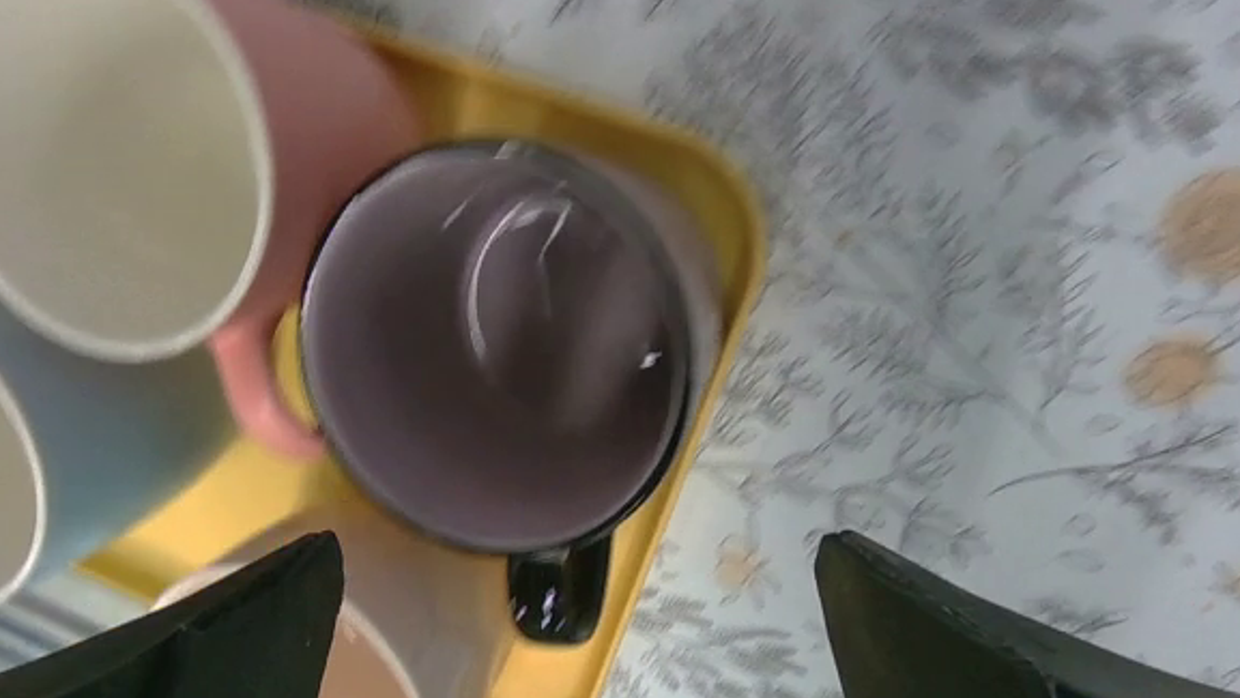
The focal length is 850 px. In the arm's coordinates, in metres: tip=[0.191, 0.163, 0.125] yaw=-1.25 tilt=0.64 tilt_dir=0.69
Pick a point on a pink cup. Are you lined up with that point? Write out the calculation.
Pink cup: at (153, 132)
Spot straight below the gripper: (621, 488)
Error right in the image ≈ -0.128 m
Error up in the image ≈ 0.076 m
Image right, in the arm's axes = (cos(yaw), sin(yaw)) = (cos(-1.25), sin(-1.25)) = (0.315, -0.949)
Image up, in the arm's axes = (-sin(yaw), cos(yaw)) = (0.949, 0.315)
Move = error right × image right + error up × image up = -0.128 × (0.315, -0.949) + 0.076 × (0.949, 0.315) = (0.032, 0.145) m
Target = tip + move = (0.191, 0.163) + (0.032, 0.145) = (0.223, 0.308) m
Distance to move = √(0.032² + 0.145²) = 0.148 m
Lined up (within 0.02 m)? 0.148 ≥ 0.02, so no
